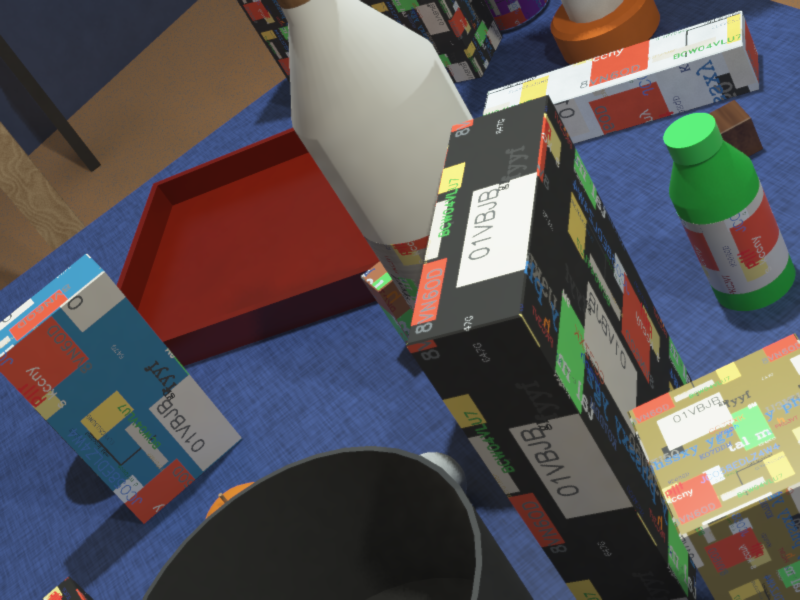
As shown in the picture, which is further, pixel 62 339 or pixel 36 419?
pixel 36 419

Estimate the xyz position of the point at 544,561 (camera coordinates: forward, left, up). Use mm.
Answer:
(729, -80, -145)

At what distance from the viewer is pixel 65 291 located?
84.8 centimetres

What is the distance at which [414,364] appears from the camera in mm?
908

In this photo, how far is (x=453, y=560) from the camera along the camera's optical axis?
732mm

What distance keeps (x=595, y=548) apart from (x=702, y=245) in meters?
0.220

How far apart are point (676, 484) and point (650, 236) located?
1.477 ft

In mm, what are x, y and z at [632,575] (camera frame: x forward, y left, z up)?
(643, -113, -134)

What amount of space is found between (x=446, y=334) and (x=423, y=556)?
23.1 cm

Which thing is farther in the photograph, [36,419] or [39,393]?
[36,419]

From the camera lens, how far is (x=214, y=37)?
3795 millimetres

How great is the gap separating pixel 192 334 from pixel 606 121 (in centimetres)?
35.6

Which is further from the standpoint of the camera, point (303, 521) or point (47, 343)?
point (47, 343)

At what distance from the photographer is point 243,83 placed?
11.375ft

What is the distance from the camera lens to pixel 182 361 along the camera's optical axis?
104.1 cm

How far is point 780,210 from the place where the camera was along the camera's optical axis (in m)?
0.845

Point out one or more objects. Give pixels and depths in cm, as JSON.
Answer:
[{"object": "box", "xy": [112, 388], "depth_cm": 87.4}]

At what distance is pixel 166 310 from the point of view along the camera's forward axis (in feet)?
3.654
